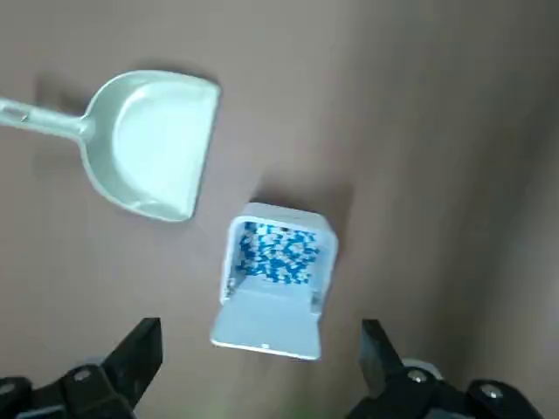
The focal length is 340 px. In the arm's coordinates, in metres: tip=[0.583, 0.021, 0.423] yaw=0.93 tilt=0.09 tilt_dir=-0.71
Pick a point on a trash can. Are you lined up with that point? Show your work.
Trash can: pixel (275, 280)
Going straight down, the gripper lands at: (281, 190)
Error right in the image: about -0.012 m
Error up in the image: about -0.160 m
Image right, in the arm's axes = (cos(yaw), sin(yaw)) = (cos(0.93), sin(0.93)) = (0.598, 0.802)
Image up, in the arm's axes = (-sin(yaw), cos(yaw)) = (-0.802, 0.598)
Move = error right * image right + error up * image up = -0.012 * (0.598, 0.802) + (-0.160) * (-0.802, 0.598) = (0.121, -0.105) m
Goal = tip + move = (0.583, 0.021) + (0.121, -0.105) = (0.704, -0.084) m
Distance to move = sqrt(0.121^2 + (-0.105)^2) = 0.160 m
Lined up (within 0.02 m)? 0.160 >= 0.02, so no
